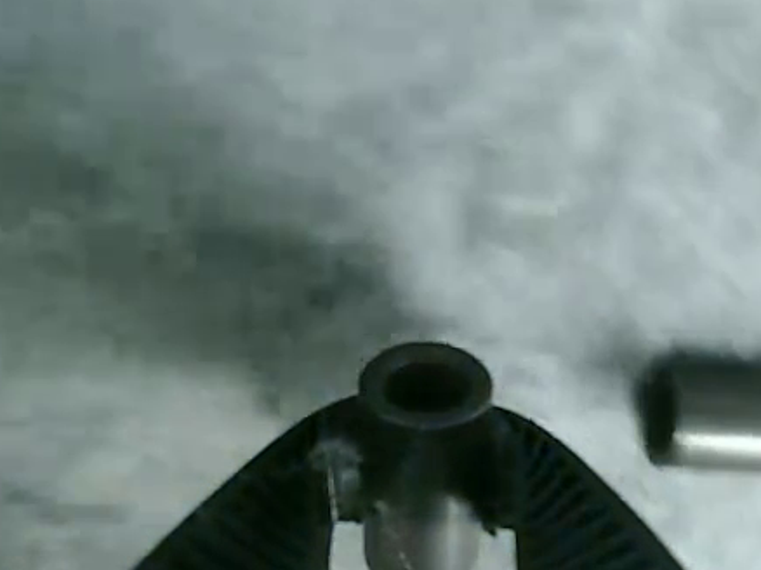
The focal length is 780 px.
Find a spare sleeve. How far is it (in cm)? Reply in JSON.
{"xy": [751, 417], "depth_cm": 12.8}
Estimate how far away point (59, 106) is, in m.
0.099
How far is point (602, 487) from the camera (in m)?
0.103
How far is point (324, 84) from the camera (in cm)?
10.0
